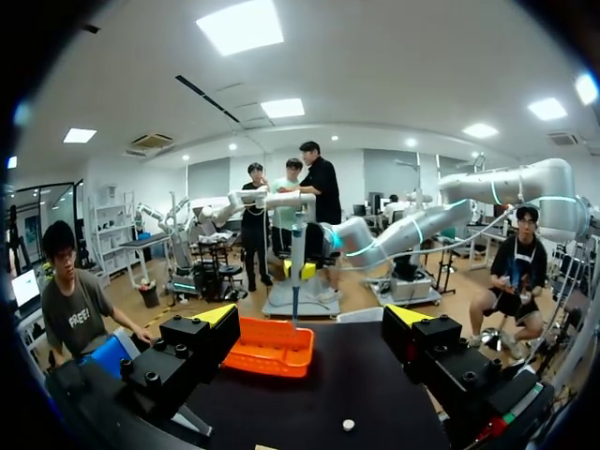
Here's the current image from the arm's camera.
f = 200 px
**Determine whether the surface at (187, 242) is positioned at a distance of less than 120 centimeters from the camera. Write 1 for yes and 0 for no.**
0

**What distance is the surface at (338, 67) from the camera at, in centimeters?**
155.6 centimeters

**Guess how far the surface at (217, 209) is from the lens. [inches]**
63.5 inches

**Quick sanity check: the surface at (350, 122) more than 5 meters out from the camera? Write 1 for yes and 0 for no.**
0

